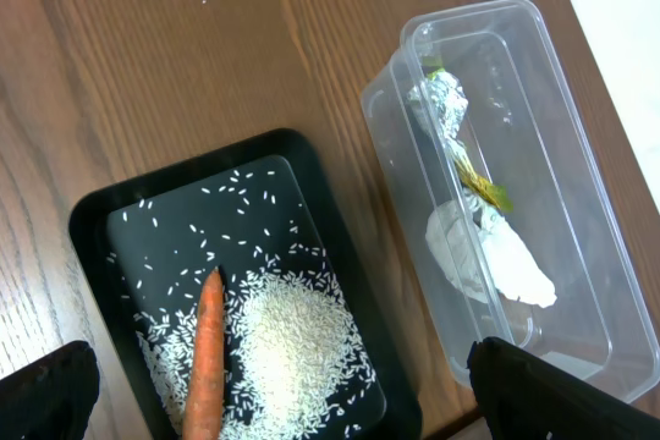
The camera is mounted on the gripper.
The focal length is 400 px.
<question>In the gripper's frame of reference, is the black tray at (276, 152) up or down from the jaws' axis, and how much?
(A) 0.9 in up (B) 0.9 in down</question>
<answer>B</answer>
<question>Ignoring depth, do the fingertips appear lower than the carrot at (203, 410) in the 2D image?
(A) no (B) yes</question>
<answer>A</answer>
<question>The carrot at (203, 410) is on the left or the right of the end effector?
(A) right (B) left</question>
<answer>B</answer>
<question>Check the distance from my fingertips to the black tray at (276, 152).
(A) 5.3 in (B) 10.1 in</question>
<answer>B</answer>
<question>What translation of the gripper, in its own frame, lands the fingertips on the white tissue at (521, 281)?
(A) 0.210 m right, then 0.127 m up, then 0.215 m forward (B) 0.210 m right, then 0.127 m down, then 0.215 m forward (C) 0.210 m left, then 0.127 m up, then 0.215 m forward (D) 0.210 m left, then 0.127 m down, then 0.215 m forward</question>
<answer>B</answer>
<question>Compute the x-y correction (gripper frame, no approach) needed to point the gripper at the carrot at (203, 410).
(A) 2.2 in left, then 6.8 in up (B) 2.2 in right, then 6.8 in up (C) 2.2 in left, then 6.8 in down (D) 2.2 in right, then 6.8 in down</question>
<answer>C</answer>
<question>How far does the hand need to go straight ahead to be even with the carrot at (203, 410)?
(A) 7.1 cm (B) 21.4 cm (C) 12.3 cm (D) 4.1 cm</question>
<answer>C</answer>
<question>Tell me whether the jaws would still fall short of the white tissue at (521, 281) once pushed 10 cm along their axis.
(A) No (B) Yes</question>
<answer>B</answer>
